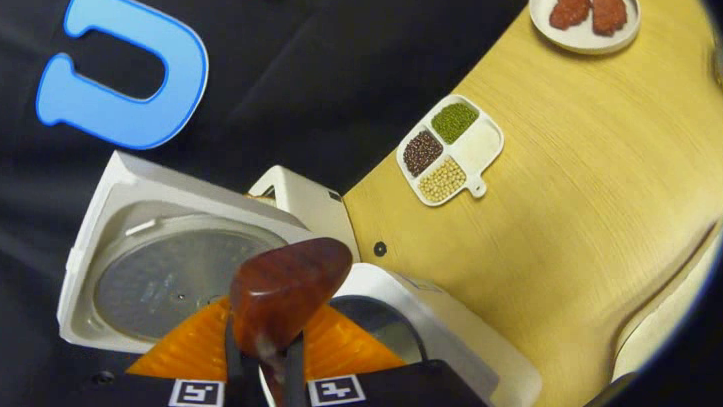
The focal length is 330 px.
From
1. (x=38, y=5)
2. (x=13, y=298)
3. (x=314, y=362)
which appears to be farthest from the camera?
(x=13, y=298)

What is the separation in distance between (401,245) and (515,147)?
231 millimetres

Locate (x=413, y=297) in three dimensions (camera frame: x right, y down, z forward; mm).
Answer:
(49, 92, 267)

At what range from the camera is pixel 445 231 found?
0.449 m

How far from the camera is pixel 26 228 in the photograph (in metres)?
0.395

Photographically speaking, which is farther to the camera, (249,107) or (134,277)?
(249,107)

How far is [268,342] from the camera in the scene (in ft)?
0.311

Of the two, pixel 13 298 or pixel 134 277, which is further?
pixel 13 298

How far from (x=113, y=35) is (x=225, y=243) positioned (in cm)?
42.3

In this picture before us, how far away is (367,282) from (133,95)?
47.6 centimetres

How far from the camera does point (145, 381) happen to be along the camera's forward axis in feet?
0.193

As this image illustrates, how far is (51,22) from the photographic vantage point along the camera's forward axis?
0.777 feet

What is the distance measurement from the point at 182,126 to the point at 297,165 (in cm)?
23.8

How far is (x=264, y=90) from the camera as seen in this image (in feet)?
1.608

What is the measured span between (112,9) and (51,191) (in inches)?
16.57

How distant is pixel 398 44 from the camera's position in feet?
1.666

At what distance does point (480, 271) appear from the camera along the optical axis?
38.6 cm

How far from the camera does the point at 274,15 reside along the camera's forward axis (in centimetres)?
40.5

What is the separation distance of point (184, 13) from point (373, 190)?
0.473 meters

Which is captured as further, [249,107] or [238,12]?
[249,107]

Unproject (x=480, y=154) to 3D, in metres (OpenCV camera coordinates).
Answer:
(0.174, -0.069, 0.434)

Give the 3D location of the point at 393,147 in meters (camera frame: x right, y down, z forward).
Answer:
(0.070, -0.128, 0.663)

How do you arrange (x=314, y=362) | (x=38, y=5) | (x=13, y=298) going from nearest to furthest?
(x=314, y=362)
(x=38, y=5)
(x=13, y=298)
